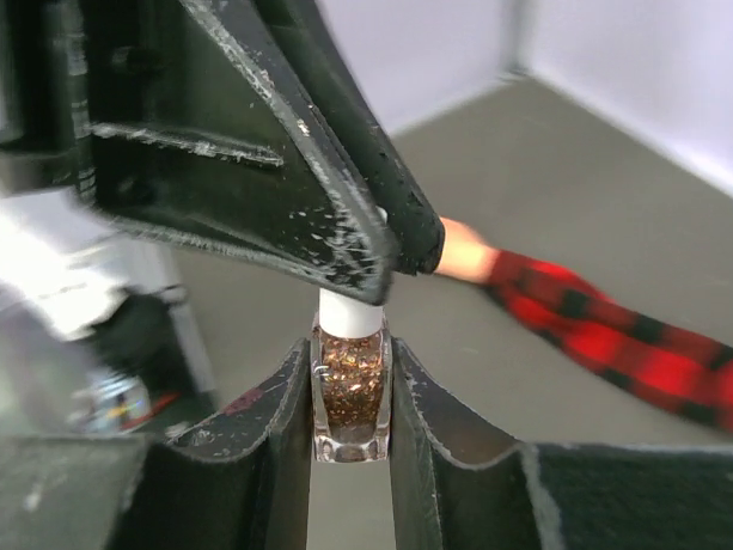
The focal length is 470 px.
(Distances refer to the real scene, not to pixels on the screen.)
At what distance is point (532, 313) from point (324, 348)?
17.73 inches

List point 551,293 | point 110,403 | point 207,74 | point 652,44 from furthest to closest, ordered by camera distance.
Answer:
1. point 652,44
2. point 110,403
3. point 551,293
4. point 207,74

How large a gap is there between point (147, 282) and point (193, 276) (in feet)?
0.231

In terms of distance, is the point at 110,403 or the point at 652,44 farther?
the point at 652,44

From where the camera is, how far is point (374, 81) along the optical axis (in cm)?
80.4

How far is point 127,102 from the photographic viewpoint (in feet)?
0.374

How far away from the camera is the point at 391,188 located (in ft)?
0.362

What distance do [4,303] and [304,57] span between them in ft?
2.659

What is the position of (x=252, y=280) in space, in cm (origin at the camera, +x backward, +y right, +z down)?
(-66.0, -16.0, 0.8)

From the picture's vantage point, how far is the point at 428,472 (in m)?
0.068

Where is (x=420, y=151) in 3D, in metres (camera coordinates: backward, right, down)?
(-0.774, 0.088, -0.203)

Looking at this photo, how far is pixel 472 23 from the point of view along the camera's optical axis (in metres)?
0.821

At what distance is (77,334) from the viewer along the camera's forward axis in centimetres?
44.1

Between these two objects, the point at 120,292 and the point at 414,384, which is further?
the point at 120,292

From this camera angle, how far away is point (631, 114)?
0.731 m

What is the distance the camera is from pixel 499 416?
487mm

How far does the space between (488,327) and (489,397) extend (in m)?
0.089

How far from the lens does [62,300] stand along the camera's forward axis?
1.417 ft

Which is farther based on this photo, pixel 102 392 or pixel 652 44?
pixel 652 44

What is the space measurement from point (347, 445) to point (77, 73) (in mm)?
113

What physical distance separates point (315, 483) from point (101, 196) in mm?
427

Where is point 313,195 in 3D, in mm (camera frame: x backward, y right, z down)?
(-99, -11, -17)

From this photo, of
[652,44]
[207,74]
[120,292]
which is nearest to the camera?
[207,74]
